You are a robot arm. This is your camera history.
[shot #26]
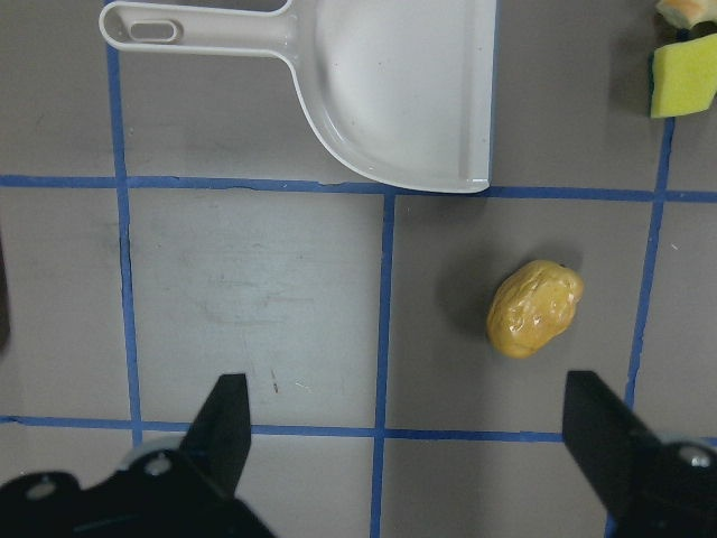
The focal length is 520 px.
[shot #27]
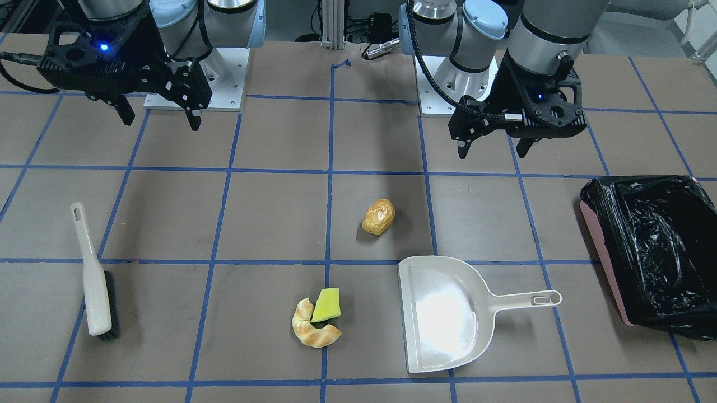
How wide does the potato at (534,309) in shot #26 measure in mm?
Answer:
64
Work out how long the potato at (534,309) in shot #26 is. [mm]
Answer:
95
